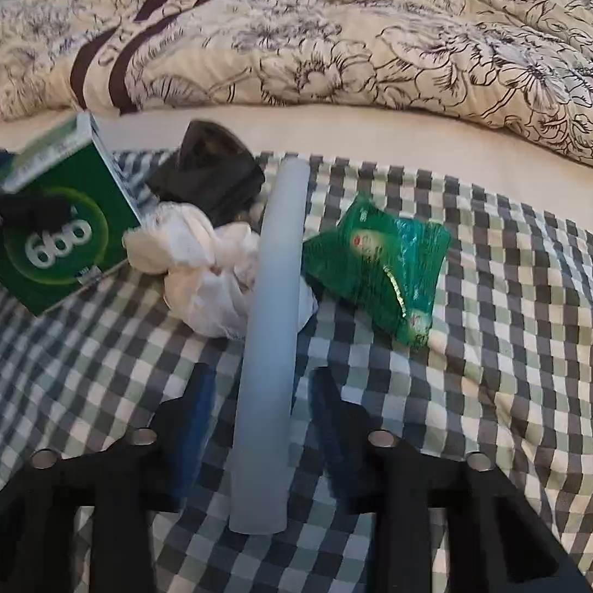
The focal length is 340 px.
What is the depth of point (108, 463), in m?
0.064
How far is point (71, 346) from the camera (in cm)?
16.4
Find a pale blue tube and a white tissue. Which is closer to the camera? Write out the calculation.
Pale blue tube: pixel (260, 454), depth ≈ 11.1 cm
White tissue: pixel (211, 266), depth ≈ 15.3 cm
Depths: 11.1 < 15.3
Closer to the camera: pale blue tube
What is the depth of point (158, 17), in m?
0.395
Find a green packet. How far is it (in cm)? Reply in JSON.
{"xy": [381, 261], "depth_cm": 14.0}
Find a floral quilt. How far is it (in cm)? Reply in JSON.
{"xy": [180, 12], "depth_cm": 38.9}
